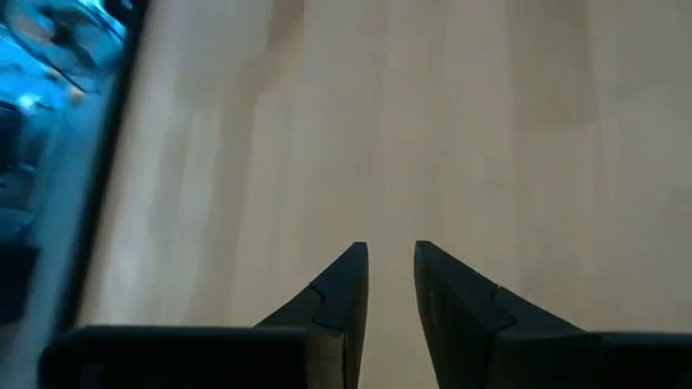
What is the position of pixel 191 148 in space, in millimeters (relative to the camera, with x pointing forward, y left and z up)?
(388, 175, 55)

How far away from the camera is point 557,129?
0.22m

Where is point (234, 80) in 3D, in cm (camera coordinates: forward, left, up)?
(38.0, 12.6, 12.8)

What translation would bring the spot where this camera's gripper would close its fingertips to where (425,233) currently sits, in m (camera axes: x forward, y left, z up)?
(0.134, -0.043, -0.006)

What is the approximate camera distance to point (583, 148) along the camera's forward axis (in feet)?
0.69

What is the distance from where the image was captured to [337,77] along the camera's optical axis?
312 mm

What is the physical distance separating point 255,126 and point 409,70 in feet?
0.52

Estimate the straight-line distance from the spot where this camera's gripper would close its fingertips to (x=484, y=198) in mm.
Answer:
145

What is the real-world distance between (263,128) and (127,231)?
0.727 ft

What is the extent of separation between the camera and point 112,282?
1.324ft

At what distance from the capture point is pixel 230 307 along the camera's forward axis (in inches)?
12.28

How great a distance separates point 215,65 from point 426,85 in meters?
0.26

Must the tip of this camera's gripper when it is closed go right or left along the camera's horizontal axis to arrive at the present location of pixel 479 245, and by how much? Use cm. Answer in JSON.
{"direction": "right", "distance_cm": 7.4}

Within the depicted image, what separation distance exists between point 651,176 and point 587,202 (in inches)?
1.31

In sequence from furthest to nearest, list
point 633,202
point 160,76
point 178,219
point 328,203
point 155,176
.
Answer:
point 160,76 > point 155,176 > point 178,219 > point 328,203 > point 633,202

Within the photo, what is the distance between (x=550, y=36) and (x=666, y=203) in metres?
0.13

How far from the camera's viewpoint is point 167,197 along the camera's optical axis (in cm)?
39.0

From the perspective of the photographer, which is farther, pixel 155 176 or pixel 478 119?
pixel 155 176

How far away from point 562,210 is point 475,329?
185 mm

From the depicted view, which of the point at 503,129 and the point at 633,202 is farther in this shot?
the point at 503,129

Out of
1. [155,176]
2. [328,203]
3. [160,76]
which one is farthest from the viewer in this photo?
[160,76]

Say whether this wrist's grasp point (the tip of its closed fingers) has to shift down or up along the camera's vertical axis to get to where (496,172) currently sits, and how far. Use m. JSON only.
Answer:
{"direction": "up", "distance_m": 0.036}

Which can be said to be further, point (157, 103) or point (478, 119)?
point (157, 103)

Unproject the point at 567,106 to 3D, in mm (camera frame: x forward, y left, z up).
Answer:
(218, -137, 58)

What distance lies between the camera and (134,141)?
44.8 cm

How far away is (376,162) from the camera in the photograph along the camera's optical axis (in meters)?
0.27

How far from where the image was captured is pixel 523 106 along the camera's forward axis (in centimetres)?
23.1
